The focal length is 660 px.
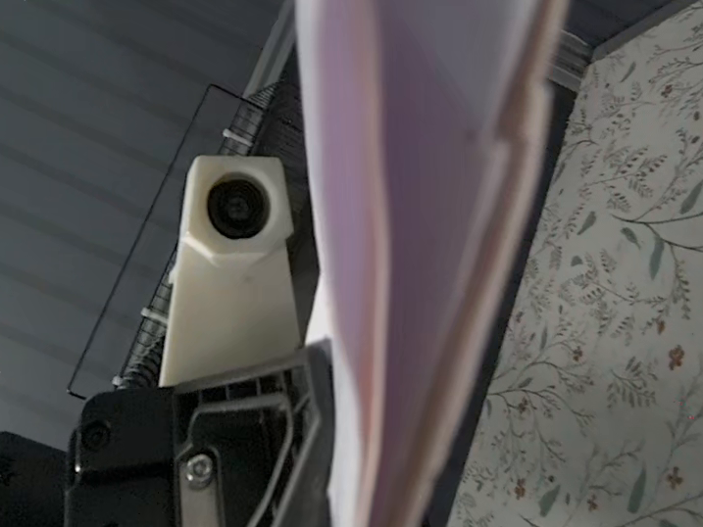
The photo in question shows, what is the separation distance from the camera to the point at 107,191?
0.76m

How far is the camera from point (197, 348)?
222 mm

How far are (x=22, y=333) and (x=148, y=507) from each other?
635 mm

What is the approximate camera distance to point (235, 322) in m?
0.22

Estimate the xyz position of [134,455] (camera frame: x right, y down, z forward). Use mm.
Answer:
(-58, 46, 186)

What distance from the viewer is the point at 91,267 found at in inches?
29.72

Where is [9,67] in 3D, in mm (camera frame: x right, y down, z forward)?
(-400, -216, 738)

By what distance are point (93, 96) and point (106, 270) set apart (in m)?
0.19

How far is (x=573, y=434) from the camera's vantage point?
0.59 metres

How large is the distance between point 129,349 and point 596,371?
0.49 meters

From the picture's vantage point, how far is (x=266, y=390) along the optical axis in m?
0.16

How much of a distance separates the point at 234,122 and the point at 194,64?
0.282ft

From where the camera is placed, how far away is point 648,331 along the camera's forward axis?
21.13 inches

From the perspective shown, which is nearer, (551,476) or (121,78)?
(551,476)

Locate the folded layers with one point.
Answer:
(439, 150)

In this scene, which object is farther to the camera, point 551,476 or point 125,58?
point 125,58

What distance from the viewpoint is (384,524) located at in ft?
0.27

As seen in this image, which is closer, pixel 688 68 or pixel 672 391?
pixel 672 391
